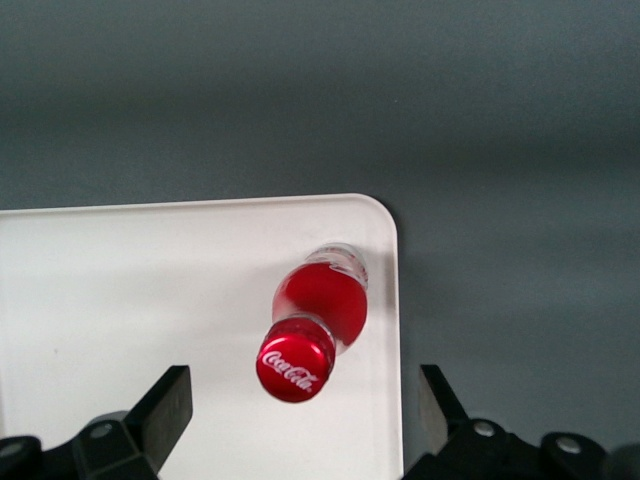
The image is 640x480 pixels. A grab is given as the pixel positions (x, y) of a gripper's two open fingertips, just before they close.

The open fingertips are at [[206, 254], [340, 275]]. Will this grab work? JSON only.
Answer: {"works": false, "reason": "slips"}

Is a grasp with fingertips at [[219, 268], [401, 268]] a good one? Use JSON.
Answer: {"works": false, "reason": "slips"}

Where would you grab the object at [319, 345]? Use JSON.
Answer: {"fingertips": [[250, 315], [359, 358]]}

